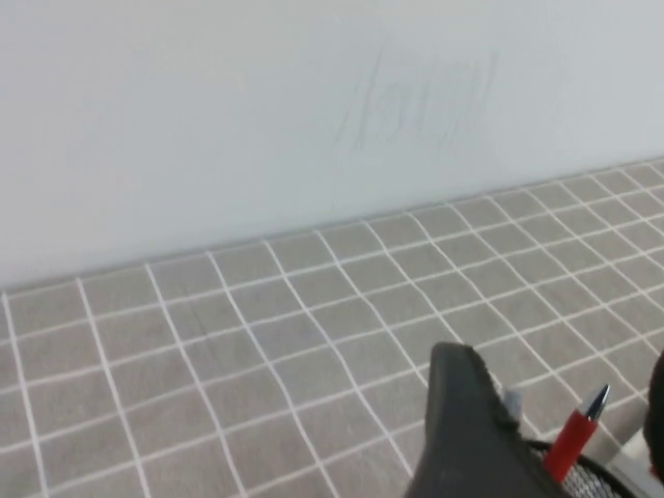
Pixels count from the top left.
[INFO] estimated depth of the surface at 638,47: 608 mm
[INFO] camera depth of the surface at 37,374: 404 mm
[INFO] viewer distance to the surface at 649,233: 614 mm
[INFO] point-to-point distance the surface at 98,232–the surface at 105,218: 14 mm
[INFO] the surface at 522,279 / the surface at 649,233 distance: 172 mm
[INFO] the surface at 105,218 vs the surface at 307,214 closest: the surface at 105,218
